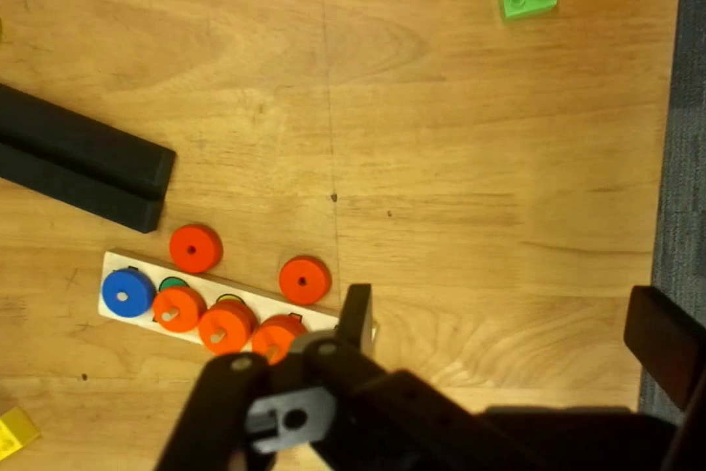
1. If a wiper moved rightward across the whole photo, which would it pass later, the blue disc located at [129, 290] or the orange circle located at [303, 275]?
the orange circle
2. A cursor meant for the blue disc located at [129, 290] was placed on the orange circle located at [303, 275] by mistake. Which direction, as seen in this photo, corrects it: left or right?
left
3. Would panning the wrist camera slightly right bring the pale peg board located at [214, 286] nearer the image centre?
no
